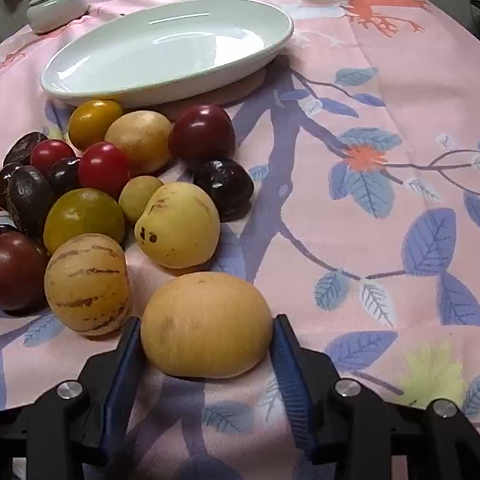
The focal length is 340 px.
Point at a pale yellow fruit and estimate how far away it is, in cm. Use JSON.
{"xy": [207, 326], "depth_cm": 10.3}
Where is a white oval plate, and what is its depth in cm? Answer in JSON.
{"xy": [176, 51], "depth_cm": 31.3}
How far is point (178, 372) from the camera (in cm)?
10.7
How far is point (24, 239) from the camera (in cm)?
14.8
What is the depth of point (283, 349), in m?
0.099
